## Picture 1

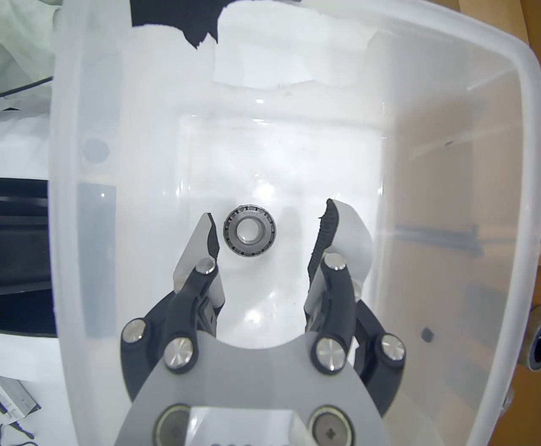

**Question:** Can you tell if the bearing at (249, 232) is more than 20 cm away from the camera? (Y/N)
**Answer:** N

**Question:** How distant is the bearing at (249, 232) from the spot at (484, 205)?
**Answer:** 14.0 cm

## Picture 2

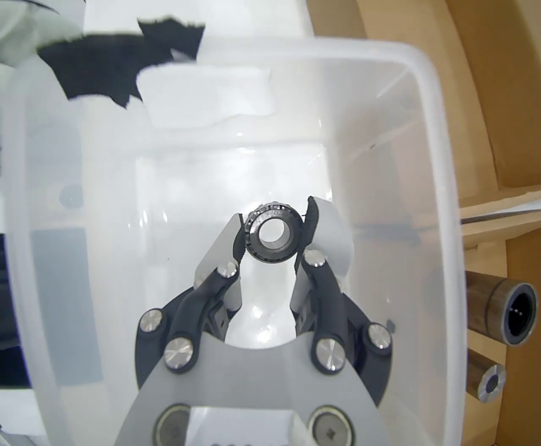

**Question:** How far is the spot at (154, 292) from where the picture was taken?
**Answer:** 16.3 cm

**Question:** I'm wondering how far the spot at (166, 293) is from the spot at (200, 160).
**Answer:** 11.5 cm

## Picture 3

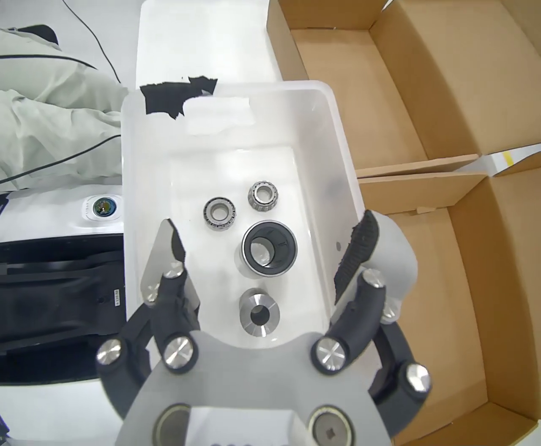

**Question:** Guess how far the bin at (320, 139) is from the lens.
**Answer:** 21.6 cm

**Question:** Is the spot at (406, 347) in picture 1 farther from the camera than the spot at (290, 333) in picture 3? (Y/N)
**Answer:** N

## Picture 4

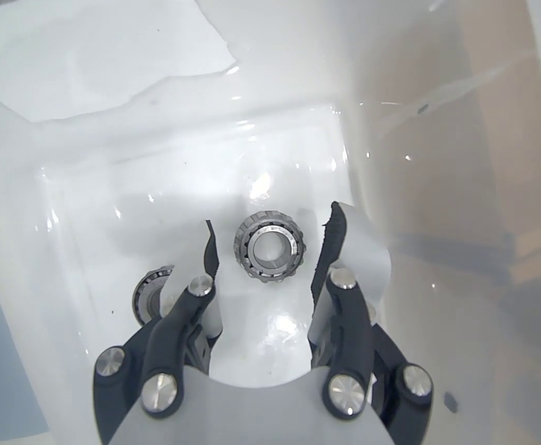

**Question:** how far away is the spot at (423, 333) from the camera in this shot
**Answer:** 11.6 cm

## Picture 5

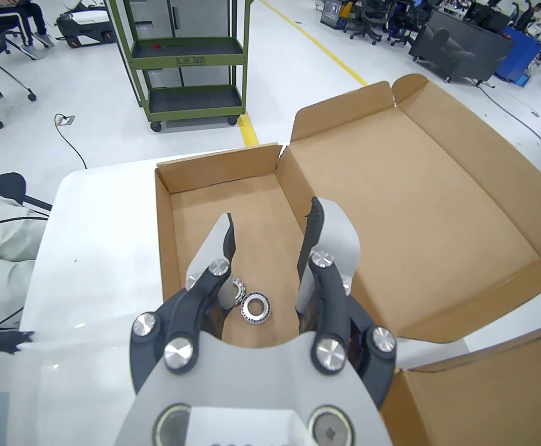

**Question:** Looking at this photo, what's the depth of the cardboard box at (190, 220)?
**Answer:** 33.0 cm

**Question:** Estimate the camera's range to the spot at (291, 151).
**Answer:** 33.4 cm

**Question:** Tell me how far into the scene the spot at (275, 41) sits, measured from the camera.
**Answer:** 236.5 cm

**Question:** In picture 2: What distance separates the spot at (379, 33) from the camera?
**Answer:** 19.8 cm

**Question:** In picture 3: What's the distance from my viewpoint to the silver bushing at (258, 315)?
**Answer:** 18.3 cm

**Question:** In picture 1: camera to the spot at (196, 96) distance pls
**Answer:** 15.1 cm

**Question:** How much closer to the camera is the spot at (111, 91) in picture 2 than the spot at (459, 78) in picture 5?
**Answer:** 209.1 cm

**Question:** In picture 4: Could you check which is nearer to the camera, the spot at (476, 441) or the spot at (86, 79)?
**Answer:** the spot at (476, 441)

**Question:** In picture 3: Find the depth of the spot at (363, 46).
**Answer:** 34.2 cm

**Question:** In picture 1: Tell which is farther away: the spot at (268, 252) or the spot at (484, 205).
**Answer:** the spot at (268, 252)

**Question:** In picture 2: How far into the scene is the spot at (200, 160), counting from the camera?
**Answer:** 17.3 cm

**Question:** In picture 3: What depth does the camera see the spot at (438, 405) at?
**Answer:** 22.2 cm

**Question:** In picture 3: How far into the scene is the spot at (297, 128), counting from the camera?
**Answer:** 25.2 cm

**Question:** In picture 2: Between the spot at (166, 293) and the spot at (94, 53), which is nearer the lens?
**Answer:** the spot at (94, 53)

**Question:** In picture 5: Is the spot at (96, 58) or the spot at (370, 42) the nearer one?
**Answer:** the spot at (96, 58)

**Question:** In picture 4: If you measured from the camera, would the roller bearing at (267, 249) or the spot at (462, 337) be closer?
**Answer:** the spot at (462, 337)

